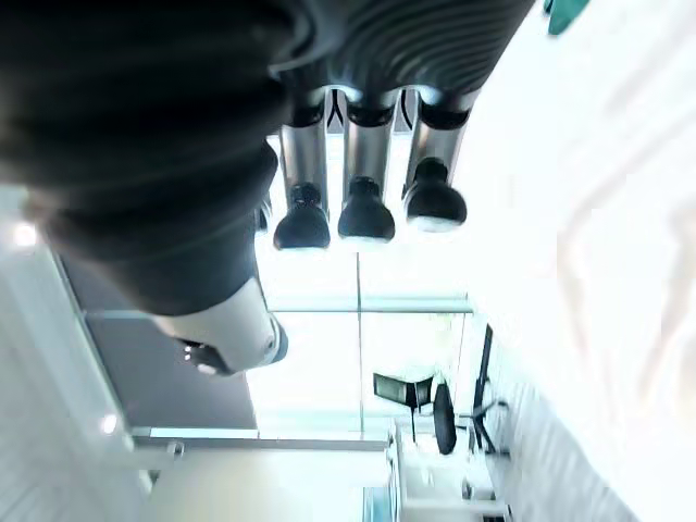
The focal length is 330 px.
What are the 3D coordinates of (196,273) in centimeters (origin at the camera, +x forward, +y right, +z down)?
(7.8, -3.4, 0.0)

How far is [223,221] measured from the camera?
0.068 meters

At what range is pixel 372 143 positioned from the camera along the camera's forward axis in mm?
121

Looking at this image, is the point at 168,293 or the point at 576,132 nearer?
the point at 168,293

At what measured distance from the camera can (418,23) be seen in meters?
0.063

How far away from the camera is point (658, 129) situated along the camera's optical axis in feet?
0.863

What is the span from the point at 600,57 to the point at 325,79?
15.91 inches

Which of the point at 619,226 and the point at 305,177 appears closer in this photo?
the point at 305,177

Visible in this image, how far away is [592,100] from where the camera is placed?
339mm

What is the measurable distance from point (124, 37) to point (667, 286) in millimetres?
360

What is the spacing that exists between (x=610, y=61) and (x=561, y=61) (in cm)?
9.3

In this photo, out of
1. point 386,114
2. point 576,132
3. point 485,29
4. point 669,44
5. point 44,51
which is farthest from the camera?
point 576,132

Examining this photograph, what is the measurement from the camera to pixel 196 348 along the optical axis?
0.133 m

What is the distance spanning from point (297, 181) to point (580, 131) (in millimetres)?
381

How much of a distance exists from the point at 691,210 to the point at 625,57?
0.161m

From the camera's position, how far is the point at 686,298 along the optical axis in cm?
24.0

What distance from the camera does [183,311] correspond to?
0.093 metres

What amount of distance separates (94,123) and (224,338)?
0.314ft

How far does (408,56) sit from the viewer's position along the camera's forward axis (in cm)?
7.0

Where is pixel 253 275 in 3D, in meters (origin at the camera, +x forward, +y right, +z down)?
(0.119, -0.031, 0.001)

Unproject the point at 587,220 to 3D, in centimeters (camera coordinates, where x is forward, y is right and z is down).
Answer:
(34.7, 26.3, -5.7)

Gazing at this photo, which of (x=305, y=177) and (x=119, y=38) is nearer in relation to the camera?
(x=119, y=38)

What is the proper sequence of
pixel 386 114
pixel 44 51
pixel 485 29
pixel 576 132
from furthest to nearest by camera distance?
pixel 576 132 > pixel 386 114 > pixel 485 29 > pixel 44 51
